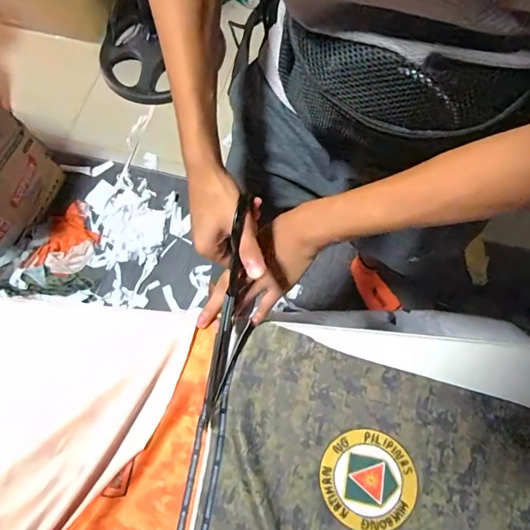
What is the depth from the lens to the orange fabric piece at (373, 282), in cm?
123.1
